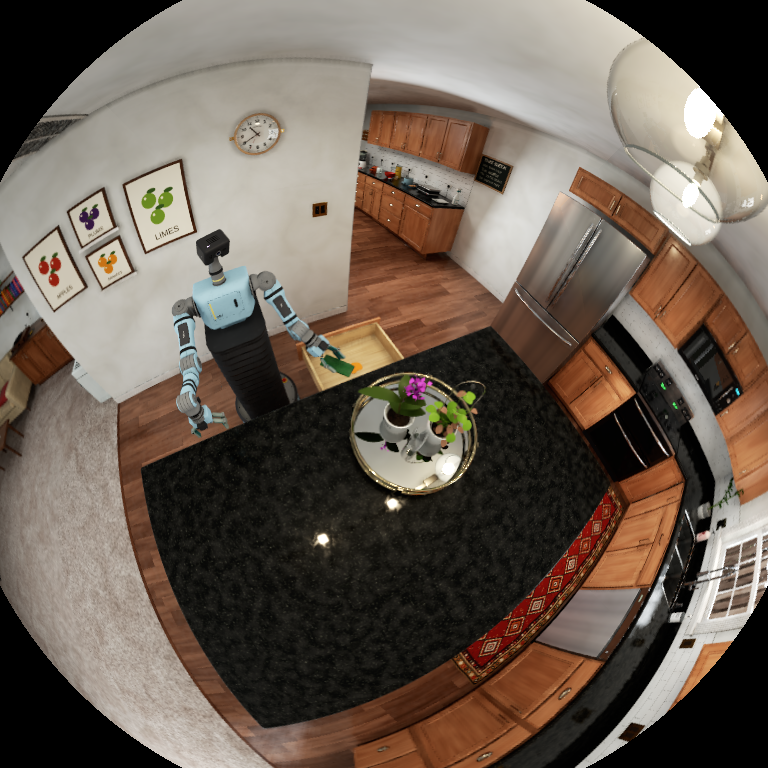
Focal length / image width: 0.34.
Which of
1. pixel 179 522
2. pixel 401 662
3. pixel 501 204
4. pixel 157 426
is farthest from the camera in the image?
pixel 501 204

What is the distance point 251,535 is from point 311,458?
15.48 inches

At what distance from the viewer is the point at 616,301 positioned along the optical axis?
1588 mm

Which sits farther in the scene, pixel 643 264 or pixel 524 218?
pixel 524 218

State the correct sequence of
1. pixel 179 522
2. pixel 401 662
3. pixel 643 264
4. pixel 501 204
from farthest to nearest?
pixel 501 204 → pixel 643 264 → pixel 179 522 → pixel 401 662

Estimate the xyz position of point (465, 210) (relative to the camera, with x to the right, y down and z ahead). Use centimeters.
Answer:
(120.3, -256.2, 314.4)

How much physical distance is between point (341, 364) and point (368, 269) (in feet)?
8.437

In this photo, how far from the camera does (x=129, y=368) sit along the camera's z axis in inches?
63.50

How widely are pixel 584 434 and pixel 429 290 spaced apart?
101.94 inches

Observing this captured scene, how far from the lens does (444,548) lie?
2.750ft

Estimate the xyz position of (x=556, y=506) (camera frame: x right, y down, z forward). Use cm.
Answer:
(82.2, 58.4, 96.1)

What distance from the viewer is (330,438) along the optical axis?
1030 millimetres

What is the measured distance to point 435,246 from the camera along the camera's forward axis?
3551 millimetres

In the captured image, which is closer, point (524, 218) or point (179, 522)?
point (179, 522)

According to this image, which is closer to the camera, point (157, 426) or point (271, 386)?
point (271, 386)

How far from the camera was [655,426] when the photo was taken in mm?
1436

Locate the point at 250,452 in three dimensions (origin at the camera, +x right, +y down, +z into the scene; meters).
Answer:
(-0.540, 0.277, 0.940)

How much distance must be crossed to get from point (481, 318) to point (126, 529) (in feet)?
14.344

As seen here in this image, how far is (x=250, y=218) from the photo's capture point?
4.719ft

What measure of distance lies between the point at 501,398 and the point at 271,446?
3.663ft

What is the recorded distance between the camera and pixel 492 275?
330.9 cm

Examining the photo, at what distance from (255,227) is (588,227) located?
2.584 m

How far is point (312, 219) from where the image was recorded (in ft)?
5.640
